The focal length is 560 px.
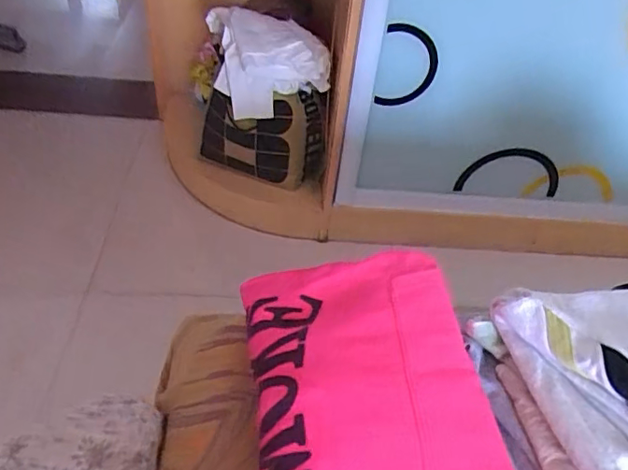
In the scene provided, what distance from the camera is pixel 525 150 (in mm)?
1456

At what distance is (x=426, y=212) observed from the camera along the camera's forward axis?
1.556m

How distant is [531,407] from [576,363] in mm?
69

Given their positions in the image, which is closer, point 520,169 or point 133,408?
point 133,408

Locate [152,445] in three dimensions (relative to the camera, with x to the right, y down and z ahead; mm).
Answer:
(-179, 233, 618)

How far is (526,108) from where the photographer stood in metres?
1.416

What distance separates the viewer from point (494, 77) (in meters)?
1.348

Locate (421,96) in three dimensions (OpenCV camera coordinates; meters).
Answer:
(0.260, -0.336, 1.346)

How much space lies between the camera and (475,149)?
4.794 feet

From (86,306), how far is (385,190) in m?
0.859

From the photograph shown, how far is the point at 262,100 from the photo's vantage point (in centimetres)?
133.6

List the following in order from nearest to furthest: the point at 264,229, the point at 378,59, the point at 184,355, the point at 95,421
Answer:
the point at 95,421, the point at 184,355, the point at 378,59, the point at 264,229

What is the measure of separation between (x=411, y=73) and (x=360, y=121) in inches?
6.90

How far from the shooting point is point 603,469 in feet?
1.585

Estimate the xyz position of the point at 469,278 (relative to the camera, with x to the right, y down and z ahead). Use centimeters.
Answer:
(48.9, 13.8, 173.5)

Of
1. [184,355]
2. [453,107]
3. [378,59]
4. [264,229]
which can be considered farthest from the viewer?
[264,229]

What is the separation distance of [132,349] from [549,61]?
128.0cm

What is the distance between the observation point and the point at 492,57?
1314 millimetres

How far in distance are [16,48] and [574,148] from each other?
213.8 centimetres

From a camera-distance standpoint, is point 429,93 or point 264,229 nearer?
point 429,93

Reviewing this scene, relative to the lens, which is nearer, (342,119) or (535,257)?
(342,119)

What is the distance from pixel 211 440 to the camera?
594 mm

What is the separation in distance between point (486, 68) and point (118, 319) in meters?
1.119
